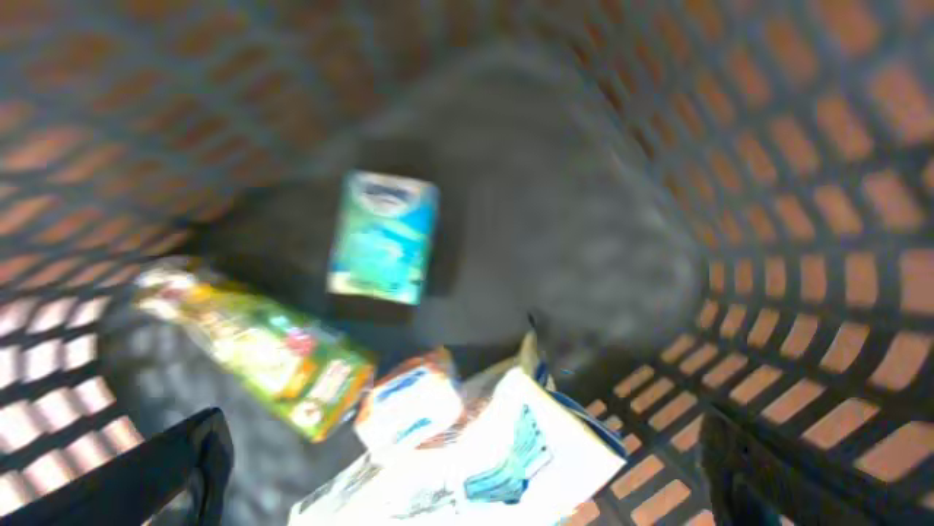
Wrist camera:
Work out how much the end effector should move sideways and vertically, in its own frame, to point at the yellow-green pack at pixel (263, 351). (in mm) Left 125 mm / down 103 mm
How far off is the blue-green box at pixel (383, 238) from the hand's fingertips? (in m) ~0.232 m
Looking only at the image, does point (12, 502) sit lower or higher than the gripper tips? Lower
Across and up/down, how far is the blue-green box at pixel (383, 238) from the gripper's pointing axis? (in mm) Left 56 mm / down 51 mm
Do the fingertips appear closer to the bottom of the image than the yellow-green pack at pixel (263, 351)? Yes
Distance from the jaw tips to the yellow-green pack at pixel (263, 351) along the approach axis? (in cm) ~16.5 cm
